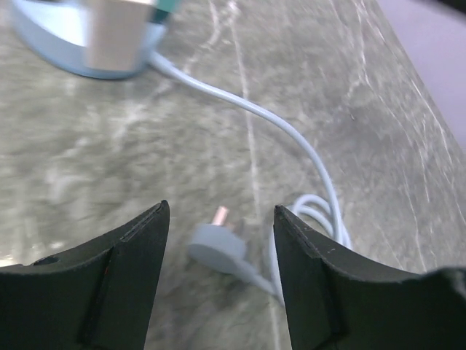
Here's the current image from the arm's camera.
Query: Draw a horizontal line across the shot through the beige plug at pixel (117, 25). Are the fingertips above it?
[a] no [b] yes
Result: a
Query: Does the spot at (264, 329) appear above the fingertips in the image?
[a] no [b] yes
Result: a
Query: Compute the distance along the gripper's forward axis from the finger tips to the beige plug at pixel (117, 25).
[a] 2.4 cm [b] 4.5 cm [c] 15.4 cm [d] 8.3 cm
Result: d
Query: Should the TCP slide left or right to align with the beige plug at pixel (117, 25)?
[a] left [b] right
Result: a
